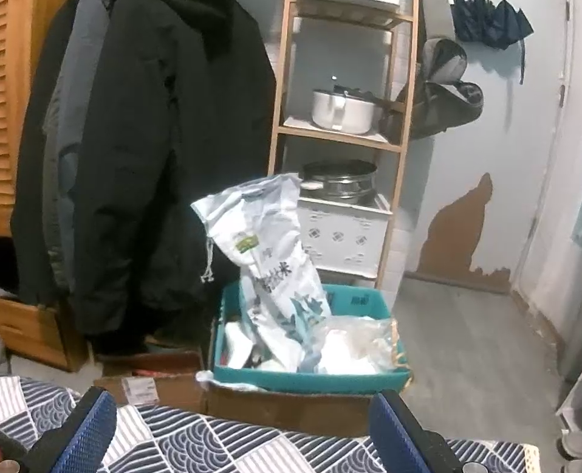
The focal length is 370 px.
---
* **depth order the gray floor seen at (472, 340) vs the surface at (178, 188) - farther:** The gray floor seen at (472, 340)
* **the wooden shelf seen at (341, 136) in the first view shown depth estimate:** 80.7 centimeters
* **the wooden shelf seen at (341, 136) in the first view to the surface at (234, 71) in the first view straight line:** 28.2 centimeters
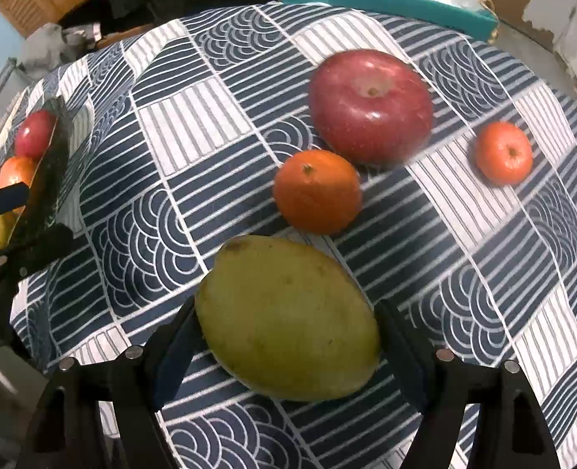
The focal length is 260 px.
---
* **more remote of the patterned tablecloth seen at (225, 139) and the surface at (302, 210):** The patterned tablecloth seen at (225, 139)
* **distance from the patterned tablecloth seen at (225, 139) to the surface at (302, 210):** 8.8 centimeters
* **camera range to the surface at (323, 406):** 11.8 centimeters
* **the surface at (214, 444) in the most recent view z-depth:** 10.6 centimeters
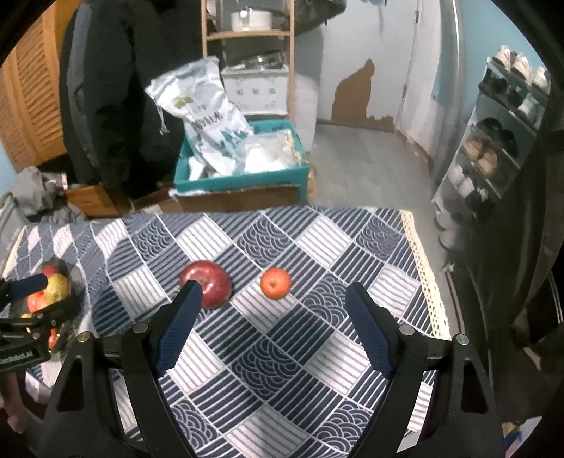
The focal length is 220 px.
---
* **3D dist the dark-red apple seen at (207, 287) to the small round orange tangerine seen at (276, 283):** 9.3 centimeters
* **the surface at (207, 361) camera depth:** 25.3 centimeters
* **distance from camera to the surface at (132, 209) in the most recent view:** 91.2 centimeters
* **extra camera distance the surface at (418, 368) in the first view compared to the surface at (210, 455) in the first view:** 79.3 centimeters
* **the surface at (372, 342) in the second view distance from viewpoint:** 9.1 centimeters
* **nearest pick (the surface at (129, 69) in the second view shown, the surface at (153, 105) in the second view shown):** The surface at (153, 105) in the second view shown
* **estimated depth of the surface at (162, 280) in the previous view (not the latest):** 15.0 centimeters
